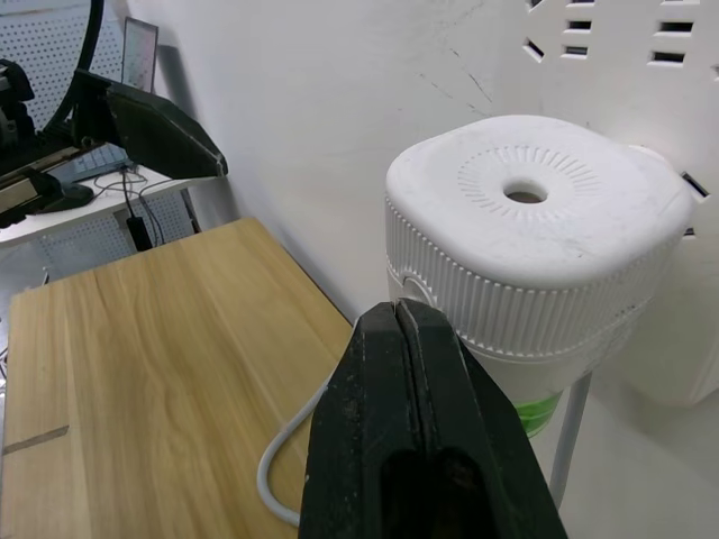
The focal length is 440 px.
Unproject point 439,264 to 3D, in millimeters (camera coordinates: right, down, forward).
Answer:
(15, -1, 87)

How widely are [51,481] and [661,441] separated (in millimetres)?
372

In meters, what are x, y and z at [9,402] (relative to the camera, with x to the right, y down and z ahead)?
(-0.296, 0.111, 0.365)

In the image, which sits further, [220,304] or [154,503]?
[220,304]

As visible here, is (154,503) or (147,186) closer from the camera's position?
(154,503)

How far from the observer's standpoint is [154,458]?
12.48 inches

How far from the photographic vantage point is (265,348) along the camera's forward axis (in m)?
0.396

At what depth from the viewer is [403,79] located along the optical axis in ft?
0.771

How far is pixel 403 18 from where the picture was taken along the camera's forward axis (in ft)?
0.719

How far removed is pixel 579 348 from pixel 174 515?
29.7 centimetres

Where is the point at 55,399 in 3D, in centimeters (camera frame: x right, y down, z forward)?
(-25.7, 10.9, 36.5)

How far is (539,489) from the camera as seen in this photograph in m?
0.058

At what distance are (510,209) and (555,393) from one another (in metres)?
0.045

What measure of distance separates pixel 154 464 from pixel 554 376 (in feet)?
1.032

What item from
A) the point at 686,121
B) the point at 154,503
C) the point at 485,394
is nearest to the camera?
the point at 485,394

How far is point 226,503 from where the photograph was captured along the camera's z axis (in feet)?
0.957

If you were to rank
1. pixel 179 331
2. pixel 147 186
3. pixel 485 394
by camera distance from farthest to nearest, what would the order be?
pixel 147 186 → pixel 179 331 → pixel 485 394

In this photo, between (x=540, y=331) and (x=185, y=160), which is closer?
(x=540, y=331)

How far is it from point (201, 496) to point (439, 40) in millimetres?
311

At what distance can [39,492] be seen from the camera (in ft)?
0.996

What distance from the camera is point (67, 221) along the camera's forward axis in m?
0.791

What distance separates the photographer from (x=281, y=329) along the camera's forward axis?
413 millimetres
